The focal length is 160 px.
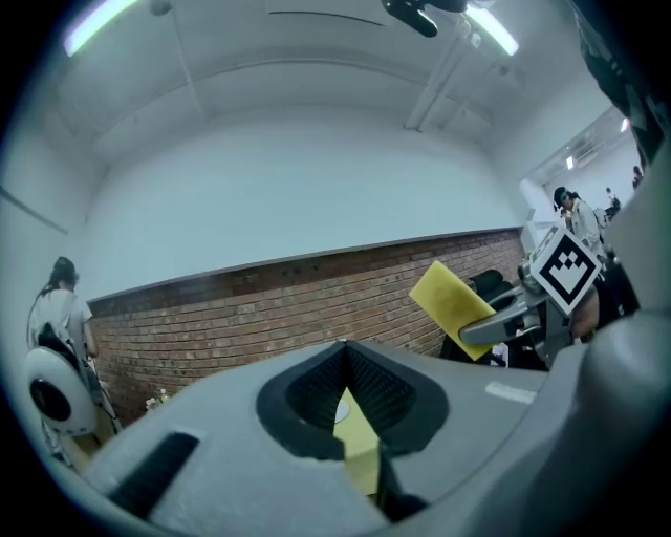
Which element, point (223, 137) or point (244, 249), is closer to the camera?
point (244, 249)

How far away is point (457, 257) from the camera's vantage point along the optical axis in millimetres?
1201

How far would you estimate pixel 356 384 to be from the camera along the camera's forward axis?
92 millimetres

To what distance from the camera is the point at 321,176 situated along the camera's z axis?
980mm

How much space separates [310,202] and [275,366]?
0.96m

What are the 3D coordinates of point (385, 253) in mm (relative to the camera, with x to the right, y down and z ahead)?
(320, -94, 1077)

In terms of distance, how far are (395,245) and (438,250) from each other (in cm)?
41.4

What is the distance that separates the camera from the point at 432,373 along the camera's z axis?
0.06 meters

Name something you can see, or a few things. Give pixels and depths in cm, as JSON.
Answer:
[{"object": "sponge", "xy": [453, 307], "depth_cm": 18.8}]

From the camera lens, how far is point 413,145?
1285 millimetres

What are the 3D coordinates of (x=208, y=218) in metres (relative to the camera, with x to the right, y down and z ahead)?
(-0.804, -0.295, 0.784)

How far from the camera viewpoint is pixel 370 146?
115.4cm

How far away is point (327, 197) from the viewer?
0.95 metres

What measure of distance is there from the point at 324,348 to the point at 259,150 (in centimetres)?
140.4

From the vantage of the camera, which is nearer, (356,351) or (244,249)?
(356,351)

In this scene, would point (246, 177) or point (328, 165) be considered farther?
point (328, 165)

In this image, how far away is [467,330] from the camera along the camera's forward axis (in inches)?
6.63

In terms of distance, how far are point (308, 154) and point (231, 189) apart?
1.969ft
